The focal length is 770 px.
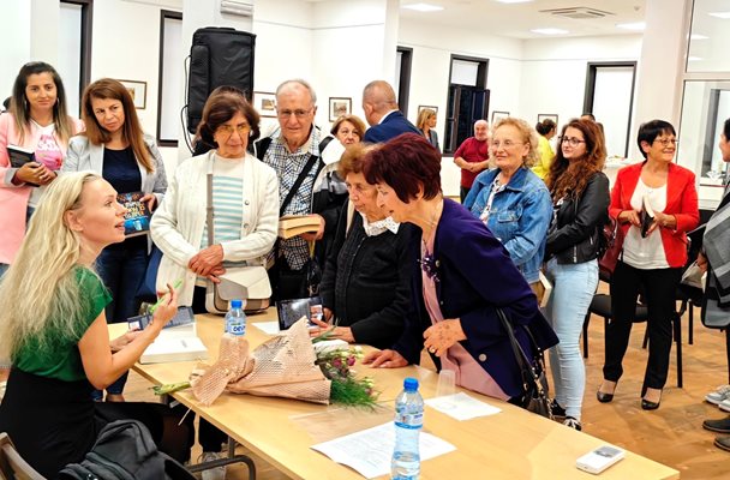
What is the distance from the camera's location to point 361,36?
38.3ft

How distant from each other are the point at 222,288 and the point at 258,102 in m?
9.31

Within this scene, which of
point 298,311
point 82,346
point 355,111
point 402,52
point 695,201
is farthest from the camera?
point 402,52

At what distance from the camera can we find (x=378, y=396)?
244 cm

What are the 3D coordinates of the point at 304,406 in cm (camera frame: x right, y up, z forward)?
(-19, -51, 236)

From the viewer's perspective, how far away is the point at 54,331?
2.18 meters

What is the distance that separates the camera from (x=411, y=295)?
9.52ft

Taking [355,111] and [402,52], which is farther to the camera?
[402,52]

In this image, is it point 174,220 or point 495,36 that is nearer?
point 174,220

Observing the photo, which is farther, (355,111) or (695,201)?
(355,111)

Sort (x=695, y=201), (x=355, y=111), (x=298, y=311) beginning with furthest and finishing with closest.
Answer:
(x=355, y=111), (x=695, y=201), (x=298, y=311)

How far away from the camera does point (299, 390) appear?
2352 mm

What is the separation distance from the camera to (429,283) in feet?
8.37

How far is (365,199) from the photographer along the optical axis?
9.38 feet

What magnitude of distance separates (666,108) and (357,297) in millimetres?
5043

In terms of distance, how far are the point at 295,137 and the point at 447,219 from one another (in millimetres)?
1508

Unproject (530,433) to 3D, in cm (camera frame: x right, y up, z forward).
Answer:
(48, -56, 221)

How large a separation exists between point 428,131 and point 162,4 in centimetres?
415

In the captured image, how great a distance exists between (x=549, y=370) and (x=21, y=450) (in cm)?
397

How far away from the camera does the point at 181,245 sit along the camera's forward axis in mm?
3314

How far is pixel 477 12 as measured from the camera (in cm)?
1298

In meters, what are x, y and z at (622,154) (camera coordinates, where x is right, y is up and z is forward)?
(5.07, 1.69, 15.09)

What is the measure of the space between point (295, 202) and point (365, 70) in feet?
27.5
